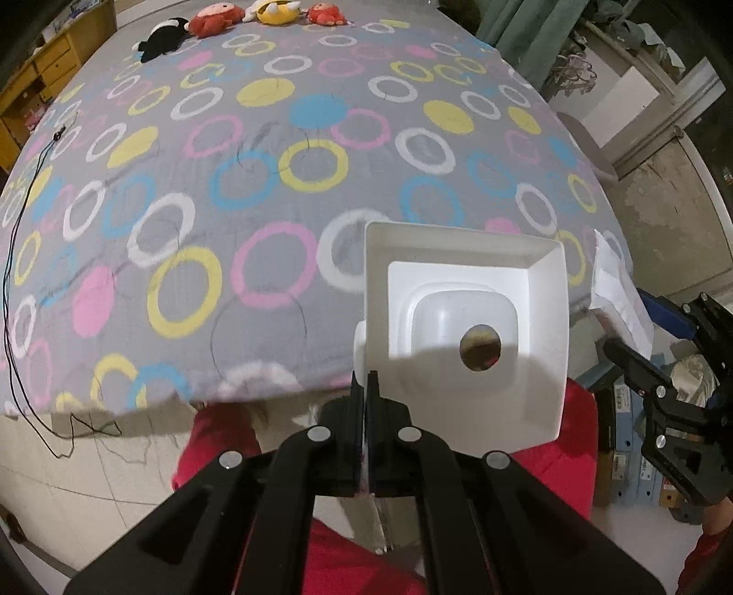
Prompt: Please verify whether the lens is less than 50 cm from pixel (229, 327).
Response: Yes.

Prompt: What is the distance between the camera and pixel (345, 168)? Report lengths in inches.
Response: 13.9 in.

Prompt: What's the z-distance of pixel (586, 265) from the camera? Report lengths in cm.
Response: 40.3 cm.

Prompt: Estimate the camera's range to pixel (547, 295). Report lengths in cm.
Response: 12.4 cm.

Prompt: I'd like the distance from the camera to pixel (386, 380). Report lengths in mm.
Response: 121 mm.

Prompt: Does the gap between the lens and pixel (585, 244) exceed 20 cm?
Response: Yes.

